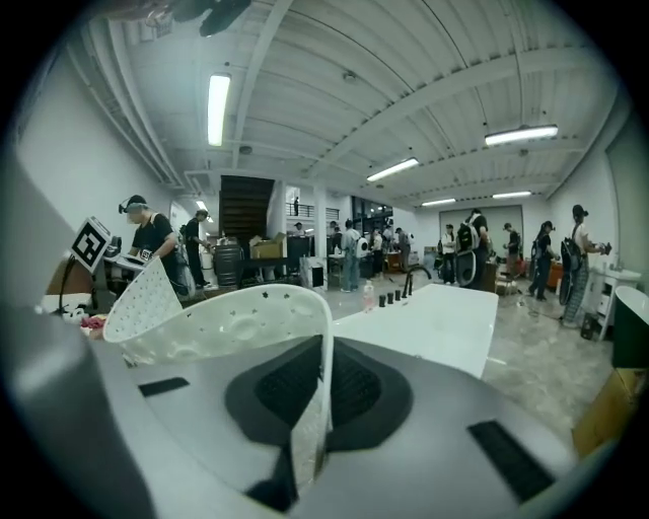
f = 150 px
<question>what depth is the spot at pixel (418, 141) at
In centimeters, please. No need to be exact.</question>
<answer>~208 cm</answer>
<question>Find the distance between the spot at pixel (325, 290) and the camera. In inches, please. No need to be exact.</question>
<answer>~136 in</answer>
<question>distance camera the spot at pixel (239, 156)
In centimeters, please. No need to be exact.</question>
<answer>~244 cm</answer>
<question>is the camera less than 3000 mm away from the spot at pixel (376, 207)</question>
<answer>nope</answer>
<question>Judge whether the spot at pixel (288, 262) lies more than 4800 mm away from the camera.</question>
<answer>nope</answer>
